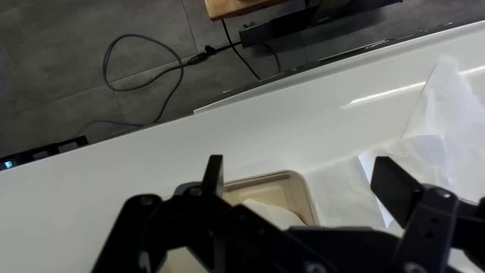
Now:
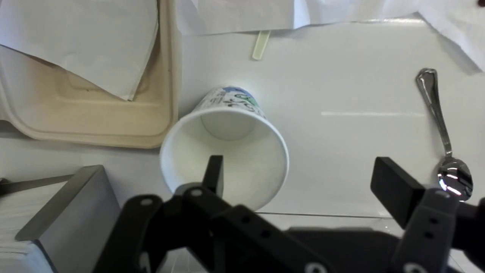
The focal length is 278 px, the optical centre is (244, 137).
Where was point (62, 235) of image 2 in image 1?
out of view
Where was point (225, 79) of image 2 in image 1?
hidden
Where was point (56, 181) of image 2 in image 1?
out of view
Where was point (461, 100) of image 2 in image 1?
out of view
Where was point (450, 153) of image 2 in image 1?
out of view
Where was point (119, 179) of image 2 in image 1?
out of view
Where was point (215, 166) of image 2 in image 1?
on the gripper
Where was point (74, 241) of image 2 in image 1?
out of view
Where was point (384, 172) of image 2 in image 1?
on the gripper
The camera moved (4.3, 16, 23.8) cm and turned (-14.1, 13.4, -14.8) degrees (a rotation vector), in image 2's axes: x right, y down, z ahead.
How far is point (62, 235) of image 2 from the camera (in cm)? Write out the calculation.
Same point in image 1: out of view, so can't triangulate
Depth: about 24.3 cm
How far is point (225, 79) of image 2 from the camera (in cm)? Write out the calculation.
Same point in image 1: hidden, so can't triangulate
Depth: about 28.2 cm
